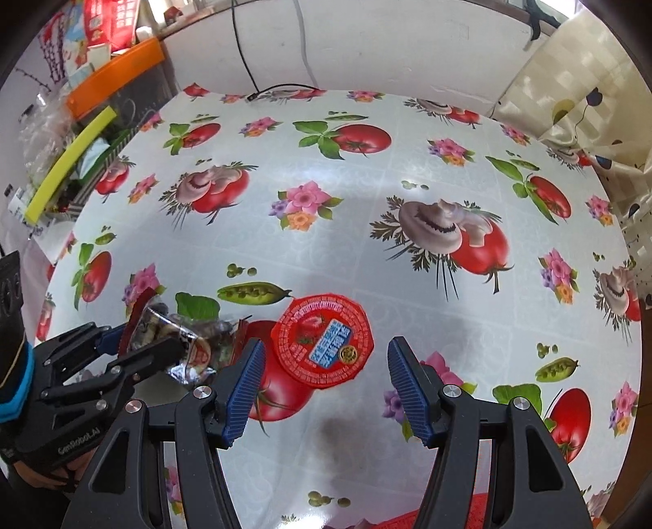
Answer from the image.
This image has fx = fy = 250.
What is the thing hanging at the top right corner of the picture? A cream-coloured patterned curtain
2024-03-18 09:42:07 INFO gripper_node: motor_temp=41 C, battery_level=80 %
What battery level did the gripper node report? The gripper node reported a battery level of 80 %.
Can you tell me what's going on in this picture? Black grippers with blue pads reach over a table covered in a vegetable-and-flower print cloth, where a round red-topped container and a clear wrapped packet sit near the middle.
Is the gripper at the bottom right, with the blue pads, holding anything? No, its jaws look empty
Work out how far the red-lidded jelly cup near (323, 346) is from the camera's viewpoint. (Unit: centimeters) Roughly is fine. 11 cm
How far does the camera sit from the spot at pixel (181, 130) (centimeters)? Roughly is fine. 32 cm
